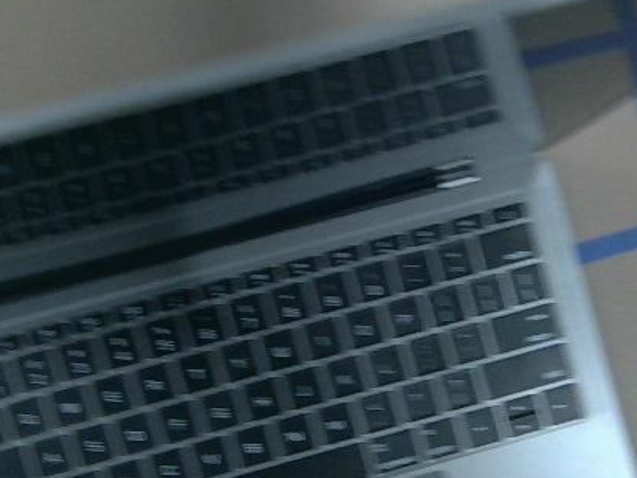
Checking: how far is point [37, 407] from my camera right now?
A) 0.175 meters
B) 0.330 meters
B) 0.330 meters
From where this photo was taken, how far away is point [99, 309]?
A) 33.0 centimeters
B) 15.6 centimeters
A) 33.0 centimeters
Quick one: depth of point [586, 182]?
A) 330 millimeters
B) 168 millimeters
A) 330 millimeters
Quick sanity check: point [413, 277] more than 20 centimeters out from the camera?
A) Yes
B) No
A) Yes
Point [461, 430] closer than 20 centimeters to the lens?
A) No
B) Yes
A) No
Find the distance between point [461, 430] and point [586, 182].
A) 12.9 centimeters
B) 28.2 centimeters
A) 12.9 centimeters
